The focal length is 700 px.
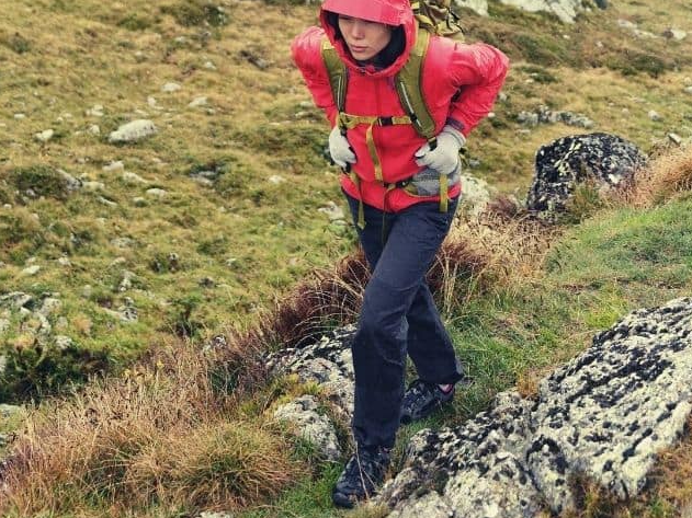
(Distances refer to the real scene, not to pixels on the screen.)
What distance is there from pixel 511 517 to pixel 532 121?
1635cm

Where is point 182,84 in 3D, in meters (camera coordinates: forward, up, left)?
(17.30, 4.38, 4.10)

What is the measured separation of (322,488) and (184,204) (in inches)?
335

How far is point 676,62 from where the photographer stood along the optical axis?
2549cm

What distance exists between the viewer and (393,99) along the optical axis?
417 centimetres

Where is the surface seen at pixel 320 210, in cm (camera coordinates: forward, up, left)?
(1298, 90, 47)

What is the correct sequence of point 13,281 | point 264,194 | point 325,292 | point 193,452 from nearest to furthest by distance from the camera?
point 193,452, point 325,292, point 13,281, point 264,194

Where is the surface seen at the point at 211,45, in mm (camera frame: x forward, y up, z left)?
(19849, 6147, 3881)

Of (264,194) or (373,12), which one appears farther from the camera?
(264,194)

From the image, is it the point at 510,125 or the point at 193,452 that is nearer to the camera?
the point at 193,452

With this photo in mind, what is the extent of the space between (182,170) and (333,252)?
452cm

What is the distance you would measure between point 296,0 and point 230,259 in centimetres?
1552

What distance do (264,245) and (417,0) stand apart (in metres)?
7.70

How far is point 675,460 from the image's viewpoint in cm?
346

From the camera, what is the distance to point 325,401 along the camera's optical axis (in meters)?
5.51

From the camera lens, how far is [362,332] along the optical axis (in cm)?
435

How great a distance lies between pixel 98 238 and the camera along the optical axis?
10.6 meters

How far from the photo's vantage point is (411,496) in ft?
13.7

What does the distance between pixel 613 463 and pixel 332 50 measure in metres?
2.81

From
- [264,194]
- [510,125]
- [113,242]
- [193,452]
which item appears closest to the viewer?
[193,452]

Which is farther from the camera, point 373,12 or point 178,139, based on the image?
point 178,139

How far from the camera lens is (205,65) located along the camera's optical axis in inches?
729

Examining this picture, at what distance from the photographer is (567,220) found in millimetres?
10435
